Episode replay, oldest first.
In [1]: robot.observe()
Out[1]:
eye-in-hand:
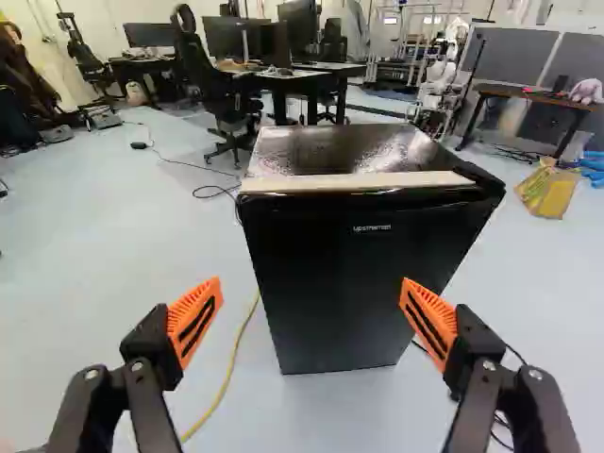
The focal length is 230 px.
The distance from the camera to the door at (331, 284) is 52.3 centimetres.
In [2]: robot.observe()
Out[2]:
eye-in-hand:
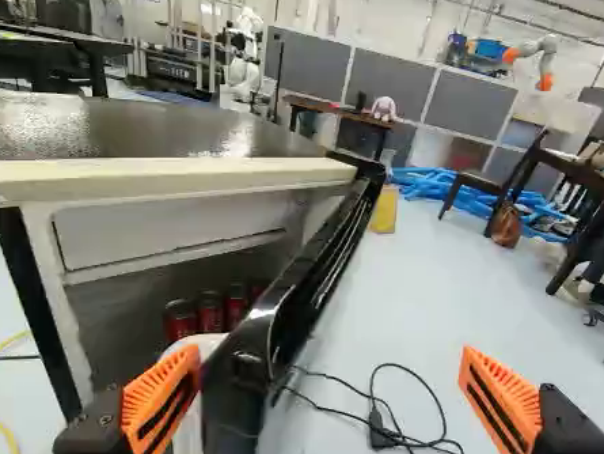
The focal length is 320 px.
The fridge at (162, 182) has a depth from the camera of 35.5 centimetres.
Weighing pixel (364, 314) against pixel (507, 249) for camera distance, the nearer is pixel (364, 314).
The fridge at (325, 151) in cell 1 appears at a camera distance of 53.1 centimetres.
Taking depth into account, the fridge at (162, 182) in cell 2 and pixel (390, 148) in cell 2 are 353.9 centimetres apart.
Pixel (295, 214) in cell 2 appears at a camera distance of 61.7 centimetres.
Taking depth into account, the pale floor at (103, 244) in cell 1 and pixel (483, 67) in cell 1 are 392.0 centimetres apart.
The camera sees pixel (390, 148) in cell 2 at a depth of 362.3 centimetres.
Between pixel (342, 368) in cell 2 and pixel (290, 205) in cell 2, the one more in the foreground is pixel (290, 205) in cell 2.
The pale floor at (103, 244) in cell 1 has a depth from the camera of 144.2 centimetres.
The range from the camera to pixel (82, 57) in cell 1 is 377.3 centimetres.
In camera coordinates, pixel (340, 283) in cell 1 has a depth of 52.3 centimetres.
